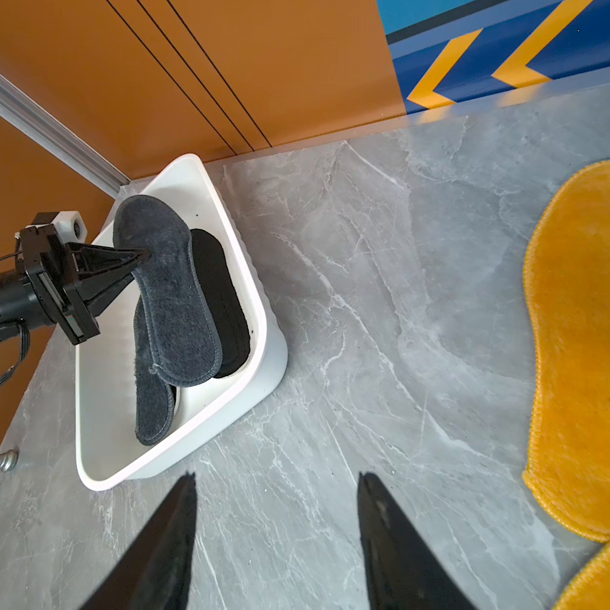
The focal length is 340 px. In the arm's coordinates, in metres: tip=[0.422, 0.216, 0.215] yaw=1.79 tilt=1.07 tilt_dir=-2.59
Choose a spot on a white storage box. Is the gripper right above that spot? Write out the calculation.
White storage box: pixel (264, 337)
Where the gripper would land: (424, 503)
Offset right in the image ~ -0.090 m
Offset up in the image ~ 0.112 m
Image right, in the arm's axes = (cos(yaw), sin(yaw)) = (cos(1.79), sin(1.79)) = (-0.217, 0.976)
Image up, in the arm's axes = (-sin(yaw), cos(yaw)) = (-0.976, -0.217)
Move = offset right * image right + offset up * image up = -0.090 * (-0.217, 0.976) + 0.112 * (-0.976, -0.217) = (-0.090, -0.112) m
Target = tip + move = (0.422, 0.216) + (-0.090, -0.112) = (0.332, 0.104) m
Length of the move = sqrt((-0.090)**2 + (-0.112)**2) = 0.144 m
Lined up (within 0.02 m)? 0.144 >= 0.02, so no
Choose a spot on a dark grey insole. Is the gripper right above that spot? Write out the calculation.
Dark grey insole: pixel (169, 296)
Where the gripper would land: (424, 503)
Offset right in the image ~ -0.195 m
Offset up in the image ~ 0.170 m
Image right, in the arm's axes = (cos(yaw), sin(yaw)) = (cos(1.79), sin(1.79)) = (-0.217, 0.976)
Image up, in the arm's axes = (-sin(yaw), cos(yaw)) = (-0.976, -0.217)
Move = offset right * image right + offset up * image up = -0.195 * (-0.217, 0.976) + 0.170 * (-0.976, -0.217) = (-0.124, -0.227) m
Target = tip + move = (0.422, 0.216) + (-0.124, -0.227) = (0.298, -0.011) m
Length of the move = sqrt((-0.124)**2 + (-0.227)**2) = 0.259 m
Lined up (within 0.02 m)? 0.259 >= 0.02, so no
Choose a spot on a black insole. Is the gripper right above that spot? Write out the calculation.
Black insole: pixel (224, 311)
Where the gripper would land: (424, 503)
Offset right in the image ~ -0.185 m
Offset up in the image ~ 0.186 m
Image right, in the arm's axes = (cos(yaw), sin(yaw)) = (cos(1.79), sin(1.79)) = (-0.217, 0.976)
Image up, in the arm's axes = (-sin(yaw), cos(yaw)) = (-0.976, -0.217)
Move = offset right * image right + offset up * image up = -0.185 * (-0.217, 0.976) + 0.186 * (-0.976, -0.217) = (-0.141, -0.221) m
Target = tip + move = (0.422, 0.216) + (-0.141, -0.221) = (0.281, -0.005) m
Length of the move = sqrt((-0.141)**2 + (-0.221)**2) = 0.262 m
Lined up (within 0.02 m)? 0.262 >= 0.02, so no
